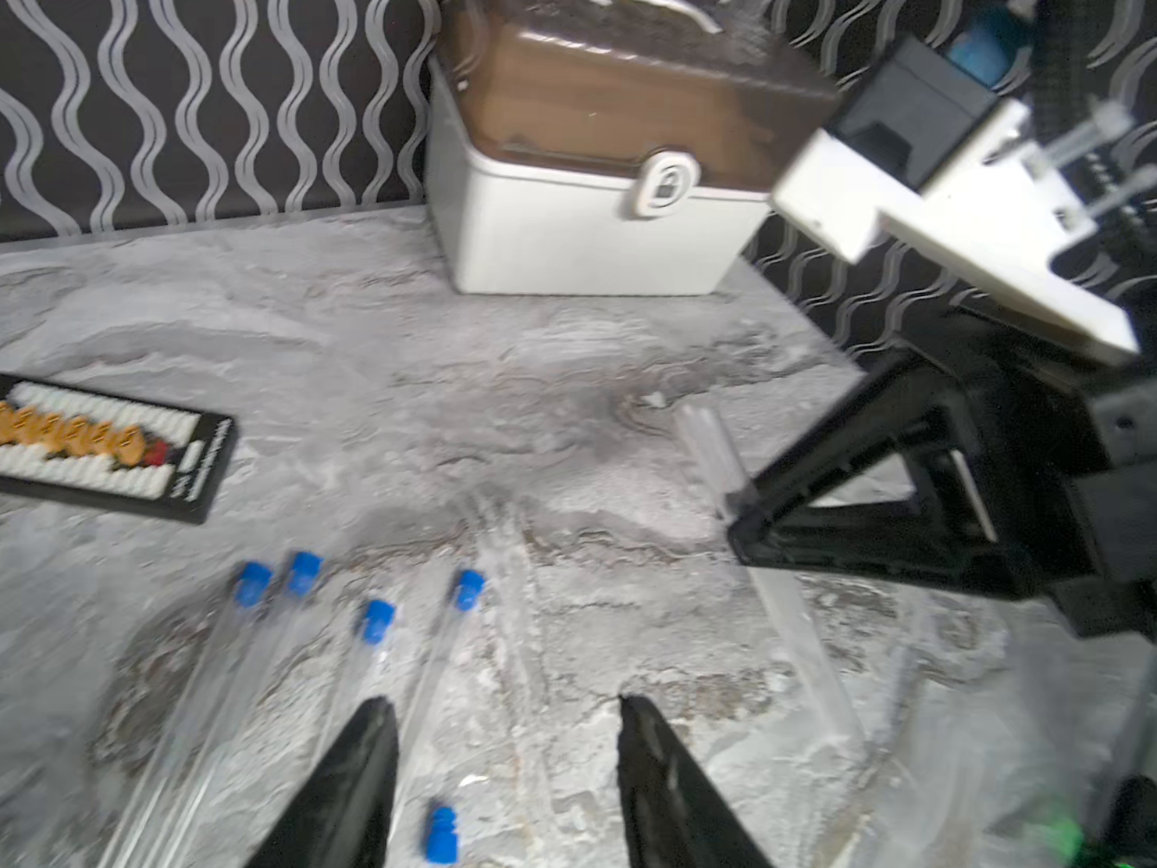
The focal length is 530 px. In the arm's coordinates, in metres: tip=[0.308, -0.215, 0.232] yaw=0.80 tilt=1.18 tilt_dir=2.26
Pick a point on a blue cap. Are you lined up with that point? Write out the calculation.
Blue cap: at (440, 826)
Where the gripper would land, going straight down: (396, 841)
Offset right in the picture ~ 0.021 m
Offset up in the picture ~ 0.006 m
Picture right, in the arm's axes = (cos(yaw), sin(yaw)) = (cos(0.80), sin(0.80)) = (0.697, 0.717)
Picture up, in the arm's axes = (-sin(yaw), cos(yaw)) = (-0.717, 0.697)
Move = offset right * picture right + offset up * picture up = 0.021 * (0.697, 0.717) + 0.006 * (-0.717, 0.697) = (0.010, 0.019) m
Target = tip + move = (0.308, -0.215) + (0.010, 0.019) = (0.318, -0.196) m
Length of the move = sqrt(0.010**2 + 0.019**2) = 0.021 m
Lined up (within 0.02 m)? 0.021 >= 0.02, so no
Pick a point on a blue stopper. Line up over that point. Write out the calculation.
Blue stopper: at (471, 583)
Where the gripper would land, going straight down: (396, 841)
Offset right in the picture ~ 0.028 m
Offset up in the picture ~ 0.122 m
Picture right, in the arm's axes = (cos(yaw), sin(yaw)) = (cos(0.80), sin(0.80)) = (0.697, 0.717)
Picture up, in the arm's axes = (-sin(yaw), cos(yaw)) = (-0.717, 0.697)
Move = offset right * picture right + offset up * picture up = 0.028 * (0.697, 0.717) + 0.122 * (-0.717, 0.697) = (-0.068, 0.105) m
Target = tip + move = (0.308, -0.215) + (-0.068, 0.105) = (0.240, -0.110) m
Length of the move = sqrt((-0.068)**2 + 0.105**2) = 0.125 m
Lined up already (within 0.02 m)? 0.125 >= 0.02, so no
